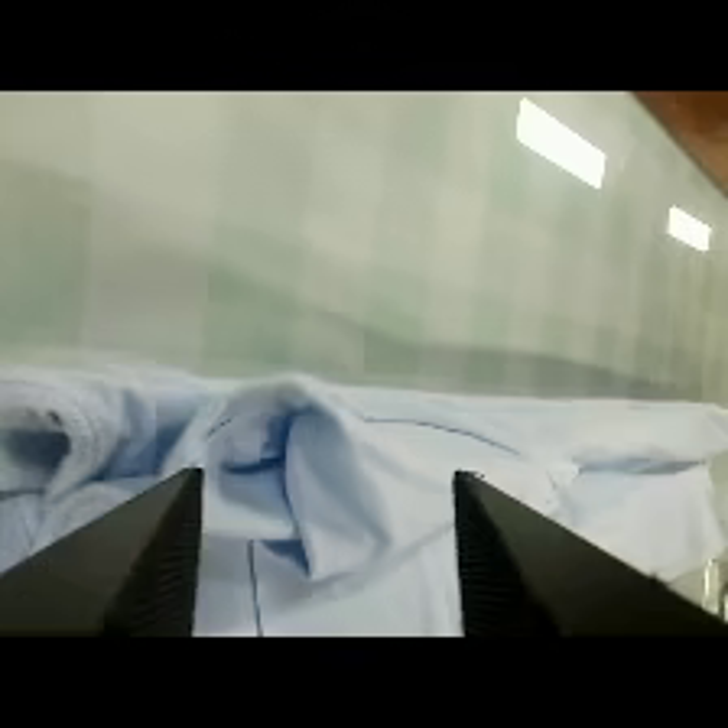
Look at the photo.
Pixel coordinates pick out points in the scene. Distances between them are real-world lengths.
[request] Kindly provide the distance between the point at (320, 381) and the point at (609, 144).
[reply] 27.8 cm
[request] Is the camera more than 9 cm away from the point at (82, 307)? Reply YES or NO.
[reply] YES
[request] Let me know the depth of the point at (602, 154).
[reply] 44.8 cm
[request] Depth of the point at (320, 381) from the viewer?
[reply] 27.3 cm
